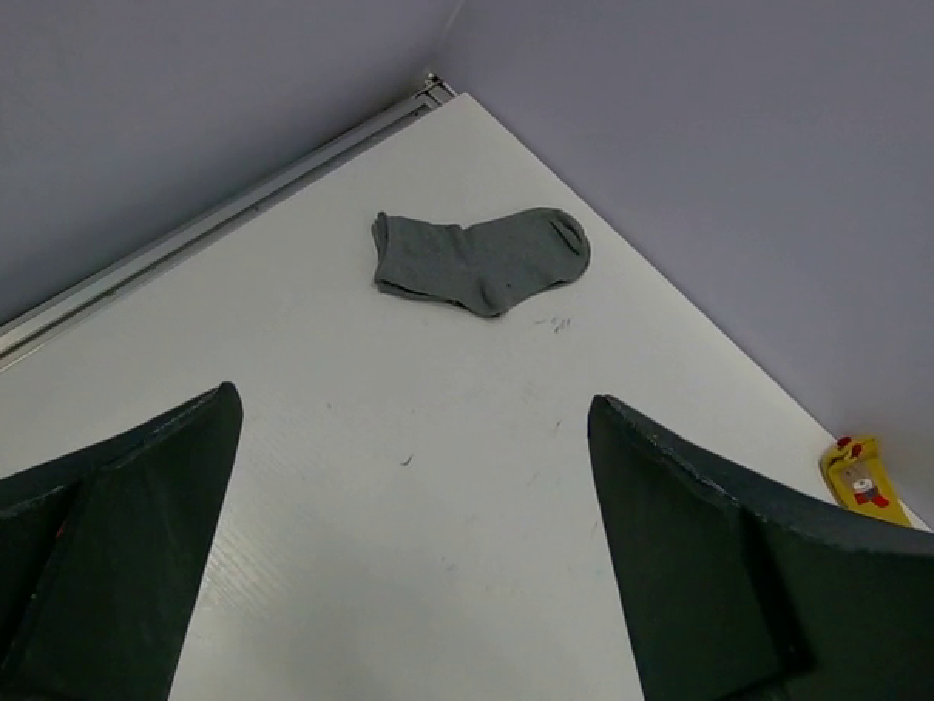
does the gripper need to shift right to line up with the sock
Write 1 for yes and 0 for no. 1
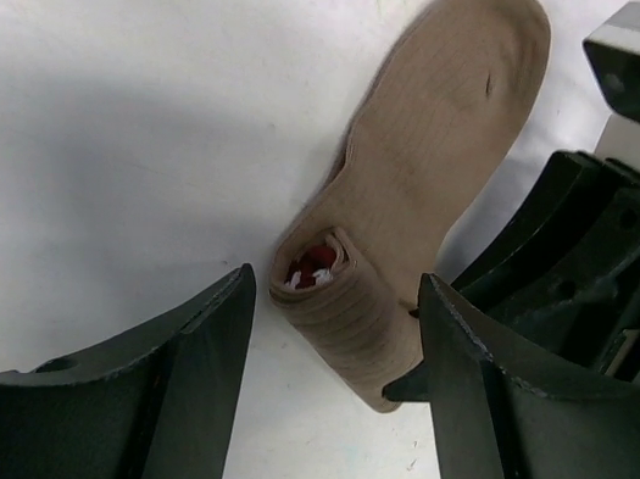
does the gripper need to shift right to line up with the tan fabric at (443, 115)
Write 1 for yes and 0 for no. 1
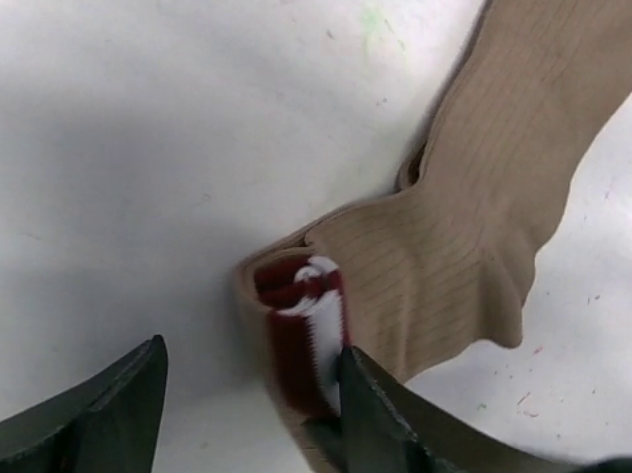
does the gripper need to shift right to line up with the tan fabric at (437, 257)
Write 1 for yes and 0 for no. 1
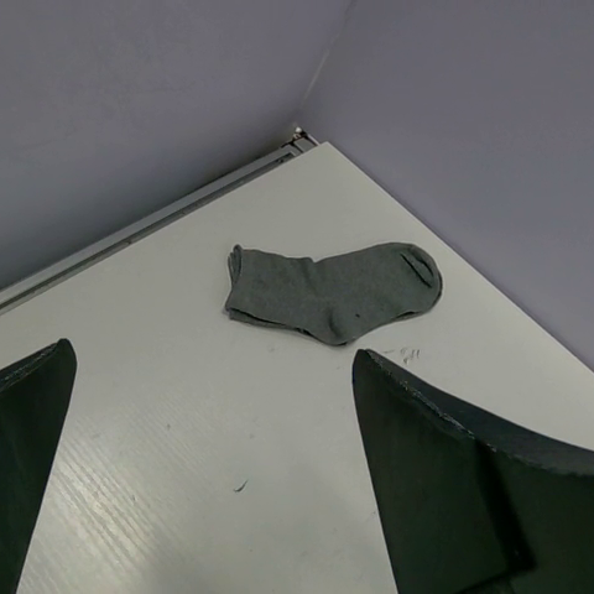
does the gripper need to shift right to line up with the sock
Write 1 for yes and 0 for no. 1
